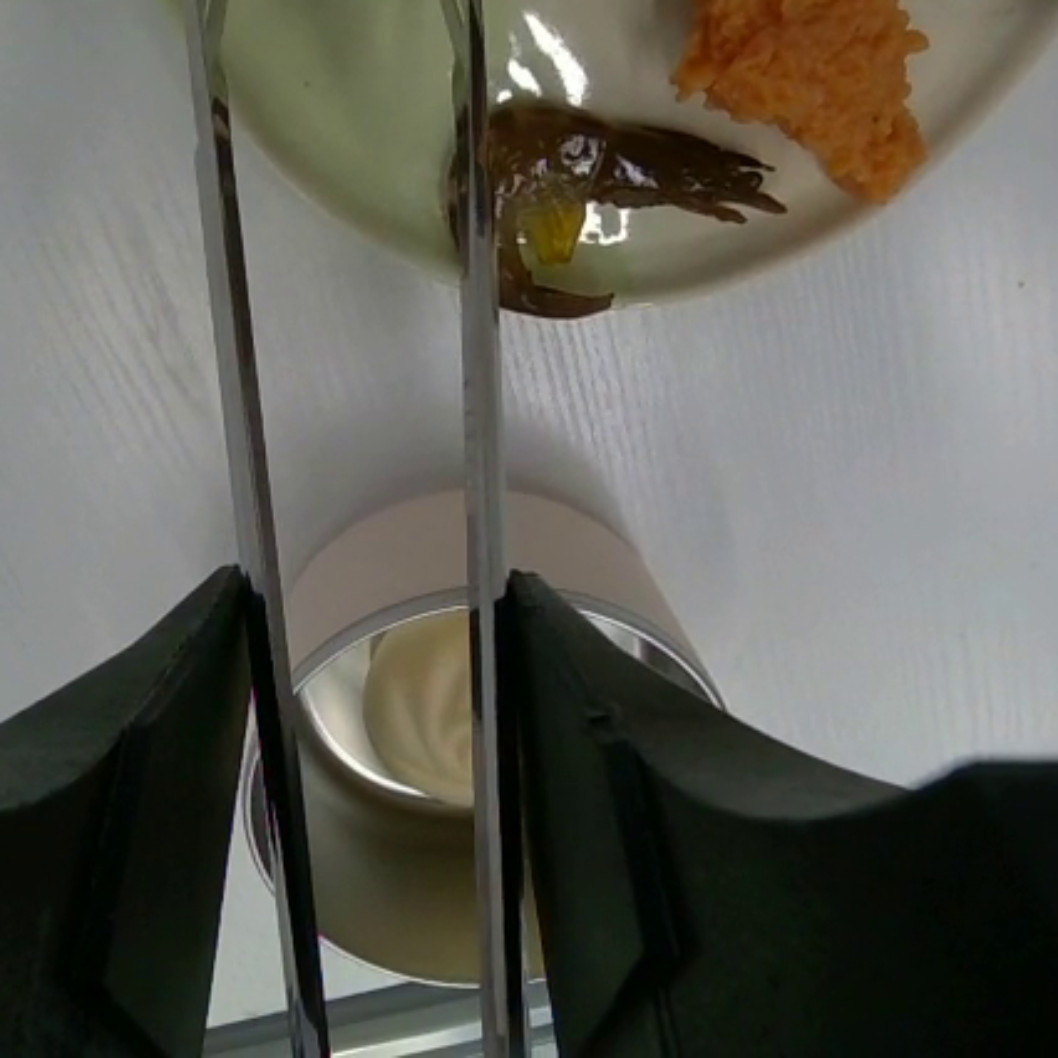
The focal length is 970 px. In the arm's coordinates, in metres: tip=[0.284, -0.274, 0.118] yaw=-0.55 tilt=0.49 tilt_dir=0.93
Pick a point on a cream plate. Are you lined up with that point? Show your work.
Cream plate: pixel (334, 21)
Spot straight below the gripper: (370, 391)
Error right in the image ≈ -0.008 m
Error up in the image ≈ 0.086 m
Image right, in the arm's axes = (cos(yaw), sin(yaw)) = (cos(-0.55), sin(-0.55)) = (0.853, -0.523)
Image up, in the arm's axes = (-sin(yaw), cos(yaw)) = (0.523, 0.853)
Move = error right × image right + error up × image up = -0.008 × (0.853, -0.523) + 0.086 × (0.523, 0.853) = (0.038, 0.078) m
Target = tip + move = (0.284, -0.274) + (0.038, 0.078) = (0.322, -0.196) m
Length of the move = √(0.038² + 0.078²) = 0.087 m
Lined up (within 0.02 m)? 0.087 ≥ 0.02, so no
